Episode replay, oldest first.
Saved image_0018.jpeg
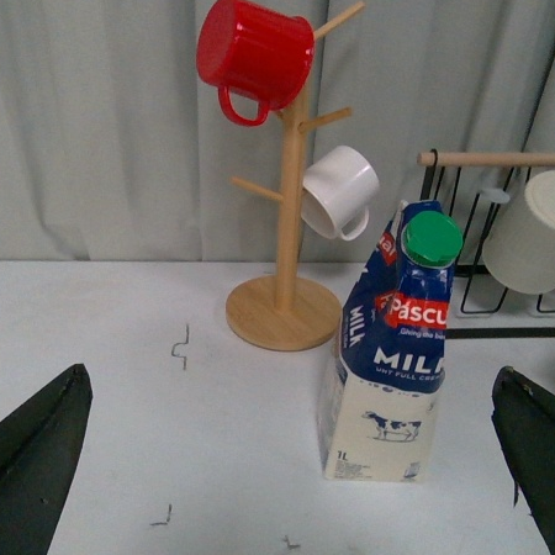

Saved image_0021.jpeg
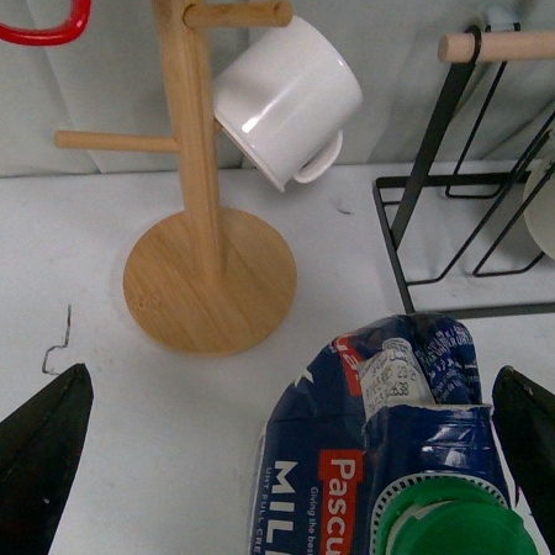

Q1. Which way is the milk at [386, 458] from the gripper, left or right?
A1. right

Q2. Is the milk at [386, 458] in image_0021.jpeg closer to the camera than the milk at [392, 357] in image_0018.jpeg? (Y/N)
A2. Y

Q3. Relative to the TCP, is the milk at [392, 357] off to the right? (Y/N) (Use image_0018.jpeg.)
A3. Y

